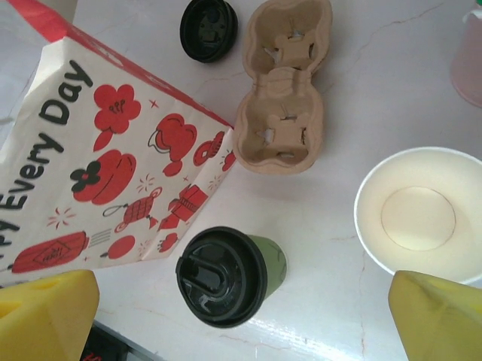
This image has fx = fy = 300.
Which object has the larger distance to the gripper's fingertips, the open cup at 418,218 or the brown cup tray at 286,113?
A) the open cup
B) the brown cup tray
B
Is my hand over to the right of the lidded cup at 222,274?
A) No
B) Yes
B
To reach the brown cup tray at 286,113 in this image, which way should the lidded cup at 222,274 go vertically?
A) down
B) up
B
